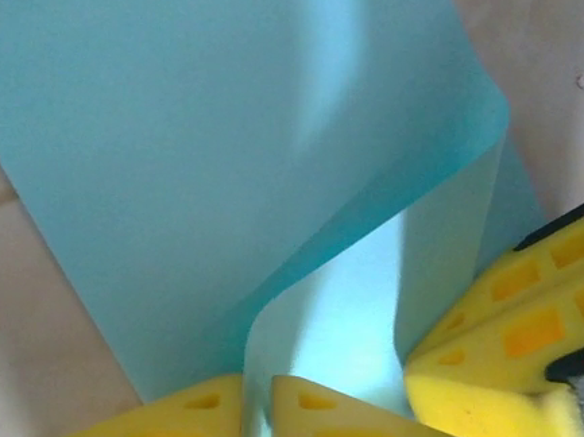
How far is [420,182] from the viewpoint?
0.114 m

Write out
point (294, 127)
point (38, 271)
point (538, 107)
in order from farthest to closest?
point (538, 107) > point (294, 127) > point (38, 271)

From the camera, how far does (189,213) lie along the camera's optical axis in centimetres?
9.2

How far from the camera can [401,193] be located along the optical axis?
0.112 metres

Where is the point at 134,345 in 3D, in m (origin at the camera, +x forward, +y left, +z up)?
(0.087, 0.026, -0.021)

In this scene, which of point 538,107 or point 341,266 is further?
point 538,107

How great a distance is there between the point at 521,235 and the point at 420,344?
38mm

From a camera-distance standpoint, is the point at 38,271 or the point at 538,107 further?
the point at 538,107

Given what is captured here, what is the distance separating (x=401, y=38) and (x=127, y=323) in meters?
0.079

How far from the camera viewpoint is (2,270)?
7.8cm

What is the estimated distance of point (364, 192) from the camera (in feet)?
0.354

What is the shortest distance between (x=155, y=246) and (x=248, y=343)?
0.080ft

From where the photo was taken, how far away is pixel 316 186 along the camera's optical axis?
4.06 inches

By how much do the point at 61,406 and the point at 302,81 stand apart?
7.1 cm

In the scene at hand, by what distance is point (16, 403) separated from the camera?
7.9 cm

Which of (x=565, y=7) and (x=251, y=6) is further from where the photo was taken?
(x=565, y=7)

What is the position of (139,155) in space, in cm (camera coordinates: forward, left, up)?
(8.8, 2.6, 1.1)

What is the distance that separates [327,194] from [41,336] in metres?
0.057

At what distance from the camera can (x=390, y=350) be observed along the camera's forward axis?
0.108 meters

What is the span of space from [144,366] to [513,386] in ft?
0.189

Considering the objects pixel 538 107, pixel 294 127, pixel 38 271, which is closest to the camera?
pixel 38 271

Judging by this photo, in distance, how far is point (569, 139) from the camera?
0.136 metres

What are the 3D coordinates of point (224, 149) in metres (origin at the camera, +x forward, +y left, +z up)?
(0.095, 0.012, 0.013)
